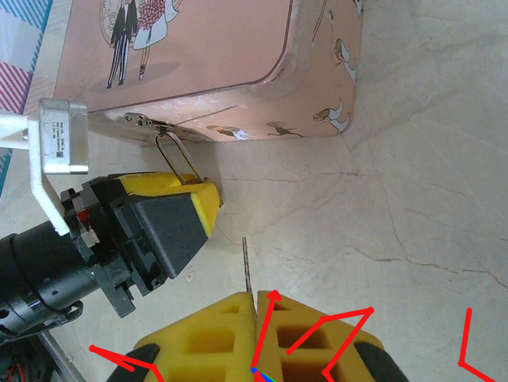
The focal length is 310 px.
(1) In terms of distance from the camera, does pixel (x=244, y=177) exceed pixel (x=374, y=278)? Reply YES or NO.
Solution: YES
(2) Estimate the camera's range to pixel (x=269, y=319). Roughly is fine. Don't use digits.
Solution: seventy-three millimetres
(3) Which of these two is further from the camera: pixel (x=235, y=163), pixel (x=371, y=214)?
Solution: pixel (x=235, y=163)
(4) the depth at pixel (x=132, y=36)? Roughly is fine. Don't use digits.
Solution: two hundred eleven millimetres
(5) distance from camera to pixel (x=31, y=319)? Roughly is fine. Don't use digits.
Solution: one hundred eighty-two millimetres
